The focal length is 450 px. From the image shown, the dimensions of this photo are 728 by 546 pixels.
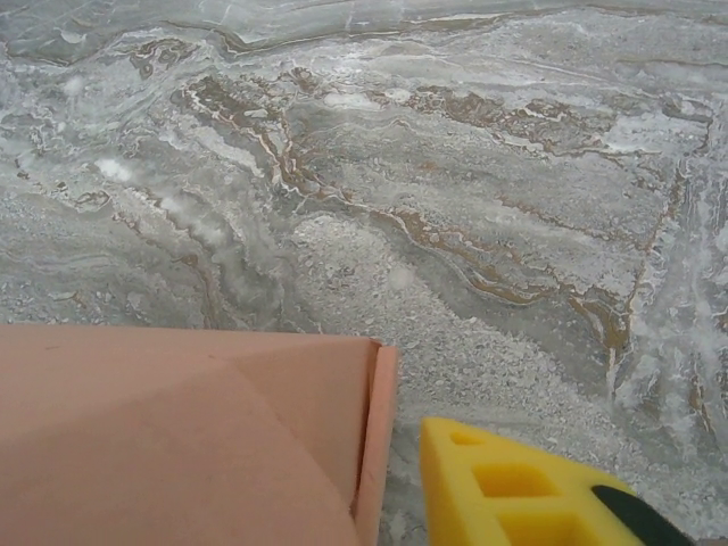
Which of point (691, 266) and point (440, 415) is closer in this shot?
point (440, 415)

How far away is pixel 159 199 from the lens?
0.26m

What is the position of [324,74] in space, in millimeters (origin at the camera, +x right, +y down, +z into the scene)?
(-28, -137, 305)

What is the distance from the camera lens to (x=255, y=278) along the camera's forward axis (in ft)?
0.75

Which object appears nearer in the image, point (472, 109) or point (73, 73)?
point (472, 109)

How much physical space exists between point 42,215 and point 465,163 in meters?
0.26

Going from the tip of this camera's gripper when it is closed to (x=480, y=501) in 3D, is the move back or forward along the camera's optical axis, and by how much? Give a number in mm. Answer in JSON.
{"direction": "back", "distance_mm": 32}

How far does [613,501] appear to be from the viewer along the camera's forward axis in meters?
0.06

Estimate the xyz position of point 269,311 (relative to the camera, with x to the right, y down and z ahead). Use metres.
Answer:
(-0.047, 0.018, 0.217)

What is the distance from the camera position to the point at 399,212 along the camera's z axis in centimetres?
23.8

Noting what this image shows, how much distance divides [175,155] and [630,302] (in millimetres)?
269

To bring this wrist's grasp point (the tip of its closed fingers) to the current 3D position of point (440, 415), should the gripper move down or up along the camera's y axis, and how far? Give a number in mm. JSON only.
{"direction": "down", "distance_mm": 23}

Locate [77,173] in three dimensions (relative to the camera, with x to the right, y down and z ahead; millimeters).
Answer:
(-185, -64, 283)

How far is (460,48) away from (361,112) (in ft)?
0.29

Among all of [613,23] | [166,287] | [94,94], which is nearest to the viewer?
[166,287]

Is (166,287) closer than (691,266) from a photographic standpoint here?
No

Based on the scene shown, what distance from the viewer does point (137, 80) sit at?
32.8 centimetres

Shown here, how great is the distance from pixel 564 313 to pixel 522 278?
0.03 metres

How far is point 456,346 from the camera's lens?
7.75 inches

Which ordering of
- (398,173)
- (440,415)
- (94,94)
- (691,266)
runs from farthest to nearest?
(94,94), (398,173), (691,266), (440,415)

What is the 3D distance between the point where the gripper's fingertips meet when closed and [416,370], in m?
0.10

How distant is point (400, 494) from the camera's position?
0.17m

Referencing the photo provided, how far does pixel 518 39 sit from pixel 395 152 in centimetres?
13.2

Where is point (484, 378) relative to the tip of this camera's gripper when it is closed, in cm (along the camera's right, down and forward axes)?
(4.9, 0.9, 9.5)

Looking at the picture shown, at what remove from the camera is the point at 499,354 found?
0.632 ft

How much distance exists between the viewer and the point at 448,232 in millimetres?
228

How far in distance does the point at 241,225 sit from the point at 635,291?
19.9cm
